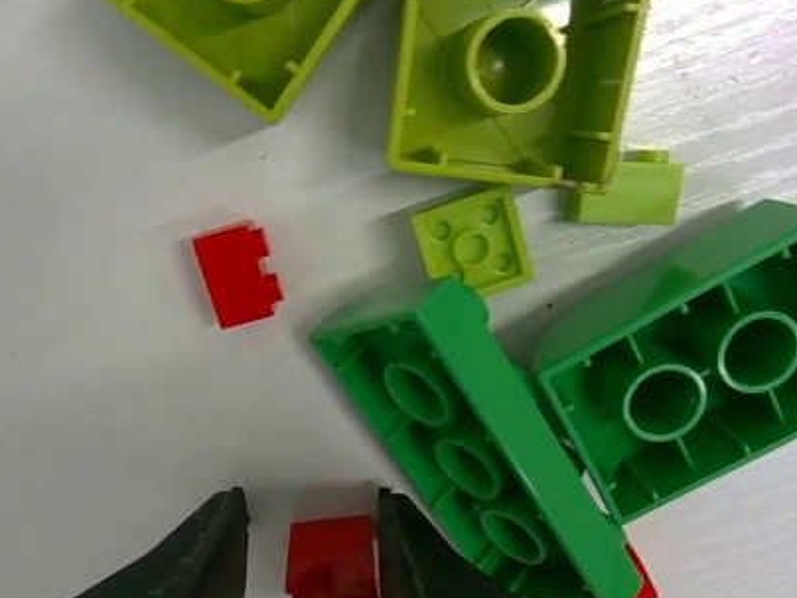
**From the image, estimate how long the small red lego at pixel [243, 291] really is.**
1.6 cm end to end.

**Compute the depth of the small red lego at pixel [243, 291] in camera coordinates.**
Roughly 13.0 cm.

